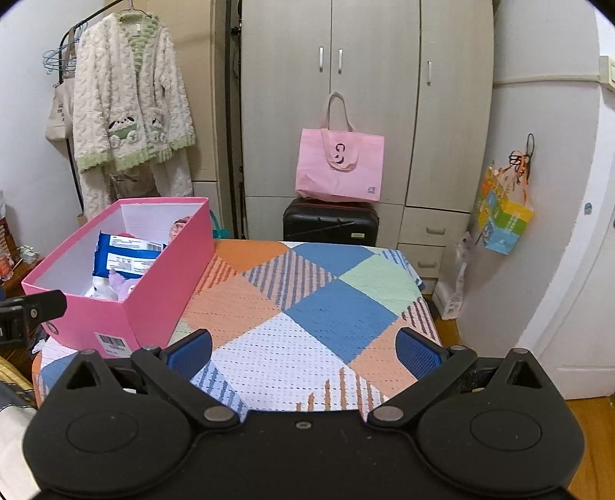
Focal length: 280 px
Operator: Locate a patchwork-covered table and estimate the distance from the camera (cm). If something is missing from the image, reply unknown.
Robot: (308,307), 41 centimeters
Operator: Is it the case that the point at (149,230) lies farther from the camera than the point at (215,198)? Reply YES or NO.
Robot: NO
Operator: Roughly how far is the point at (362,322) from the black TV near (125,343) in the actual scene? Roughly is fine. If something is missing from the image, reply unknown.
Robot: unknown
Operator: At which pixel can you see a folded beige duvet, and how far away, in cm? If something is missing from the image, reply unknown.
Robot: unknown
Operator: What's the distance from my viewpoint to the point at (297,66)? Roughly is fine.
Robot: 89 centimeters
Operator: Depth reading at the pink tote bag? Roughly is fine. If something is missing from the image, reply unknown.
Robot: 99 centimeters
Operator: Locate a wardrobe with one point. If something is missing from the image, reply unknown.
Robot: (364,95)
